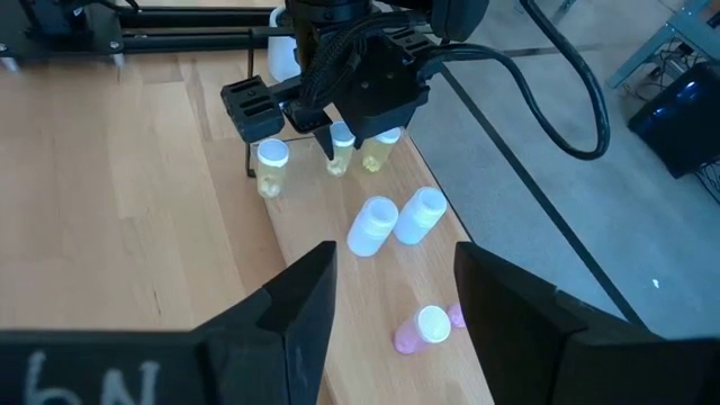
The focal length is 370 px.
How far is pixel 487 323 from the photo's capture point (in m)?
0.083

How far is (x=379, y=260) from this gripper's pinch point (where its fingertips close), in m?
0.250

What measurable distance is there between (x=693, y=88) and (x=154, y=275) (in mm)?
2821

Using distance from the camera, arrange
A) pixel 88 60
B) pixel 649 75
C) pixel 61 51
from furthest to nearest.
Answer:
pixel 649 75, pixel 88 60, pixel 61 51

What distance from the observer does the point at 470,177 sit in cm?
172.5

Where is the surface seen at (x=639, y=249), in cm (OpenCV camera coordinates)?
(135.9, 24.1, 175.4)

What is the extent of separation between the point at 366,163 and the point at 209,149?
0.610ft

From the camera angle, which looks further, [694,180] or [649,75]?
[649,75]

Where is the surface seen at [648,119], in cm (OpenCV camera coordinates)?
(182.4, -50.3, 227.8)

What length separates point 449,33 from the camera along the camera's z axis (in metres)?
0.226

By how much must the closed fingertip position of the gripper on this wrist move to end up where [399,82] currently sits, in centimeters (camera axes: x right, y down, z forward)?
(1.7, -9.9, 14.3)

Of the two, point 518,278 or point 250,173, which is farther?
point 250,173

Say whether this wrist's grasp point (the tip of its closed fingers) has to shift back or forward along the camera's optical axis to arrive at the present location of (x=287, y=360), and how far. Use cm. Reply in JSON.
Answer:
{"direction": "back", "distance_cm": 4.6}

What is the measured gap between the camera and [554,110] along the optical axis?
223.6 cm

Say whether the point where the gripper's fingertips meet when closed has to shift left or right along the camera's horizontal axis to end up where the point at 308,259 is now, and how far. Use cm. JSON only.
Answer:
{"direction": "left", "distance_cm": 2.3}

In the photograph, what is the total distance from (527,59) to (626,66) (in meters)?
0.727

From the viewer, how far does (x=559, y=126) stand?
2156mm

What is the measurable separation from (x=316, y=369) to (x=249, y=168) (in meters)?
0.363

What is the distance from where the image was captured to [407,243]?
371 mm

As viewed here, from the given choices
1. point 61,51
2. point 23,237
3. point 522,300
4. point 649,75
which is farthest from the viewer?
point 649,75

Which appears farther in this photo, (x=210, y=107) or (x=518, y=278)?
(x=210, y=107)

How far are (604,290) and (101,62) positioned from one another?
6.088 feet

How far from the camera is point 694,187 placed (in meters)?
2.162

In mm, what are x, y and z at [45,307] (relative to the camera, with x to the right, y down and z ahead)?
(-262, 90, 302)

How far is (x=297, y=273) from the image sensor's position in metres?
0.082

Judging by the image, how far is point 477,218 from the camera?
158.9 centimetres

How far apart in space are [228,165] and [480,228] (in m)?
1.332
